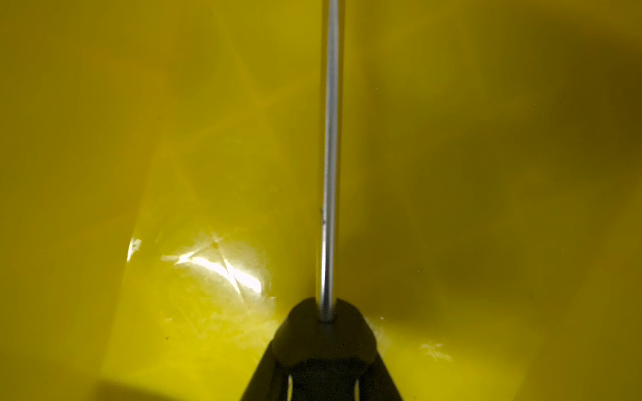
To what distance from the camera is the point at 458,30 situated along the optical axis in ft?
0.264

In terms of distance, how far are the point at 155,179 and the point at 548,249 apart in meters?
0.137

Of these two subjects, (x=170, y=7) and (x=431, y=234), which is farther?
(x=431, y=234)

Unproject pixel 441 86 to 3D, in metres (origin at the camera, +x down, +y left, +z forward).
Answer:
(-0.033, -0.037, 0.085)

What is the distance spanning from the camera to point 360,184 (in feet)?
0.311

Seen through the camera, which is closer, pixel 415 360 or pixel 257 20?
pixel 257 20

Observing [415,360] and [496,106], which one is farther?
[415,360]

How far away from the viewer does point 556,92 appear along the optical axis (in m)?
0.083

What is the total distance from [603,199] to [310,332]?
0.104 m

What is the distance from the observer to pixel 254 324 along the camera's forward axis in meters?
0.112

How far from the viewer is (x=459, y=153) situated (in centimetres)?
9.1

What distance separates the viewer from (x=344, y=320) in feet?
0.289

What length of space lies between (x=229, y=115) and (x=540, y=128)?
9.8 centimetres

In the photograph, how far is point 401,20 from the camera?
8.0cm

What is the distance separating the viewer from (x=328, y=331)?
84 millimetres

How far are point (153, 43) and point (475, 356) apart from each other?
5.87 inches

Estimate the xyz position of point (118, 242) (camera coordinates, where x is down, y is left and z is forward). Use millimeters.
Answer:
(13, 68, 99)

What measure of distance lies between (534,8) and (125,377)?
187 millimetres

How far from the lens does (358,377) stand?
0.078 meters

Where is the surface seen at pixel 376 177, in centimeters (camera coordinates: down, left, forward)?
(-0.7, -1.9, 9.4)

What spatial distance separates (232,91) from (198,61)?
1.2 centimetres
